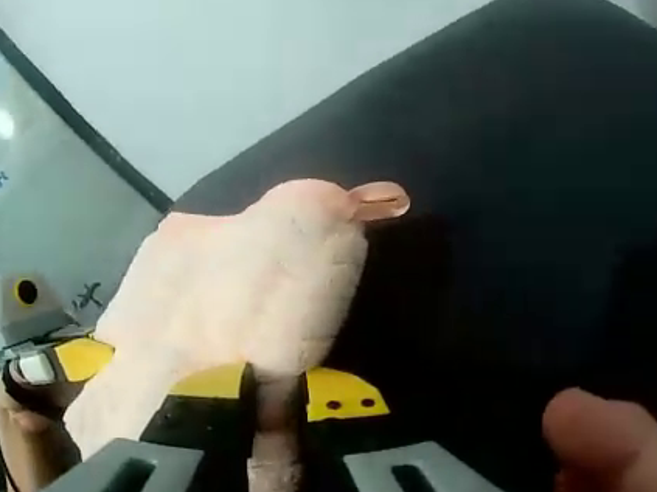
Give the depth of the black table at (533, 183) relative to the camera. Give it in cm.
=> Close to 16.0 cm.
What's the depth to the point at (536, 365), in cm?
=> Looks like 10.7 cm.
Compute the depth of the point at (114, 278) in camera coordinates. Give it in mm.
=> Roughly 958 mm.
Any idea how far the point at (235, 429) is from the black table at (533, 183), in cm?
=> Straight line: 18.5 cm.
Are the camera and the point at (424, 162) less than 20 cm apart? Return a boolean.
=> False
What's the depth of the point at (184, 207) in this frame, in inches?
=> About 31.5 in from the camera.
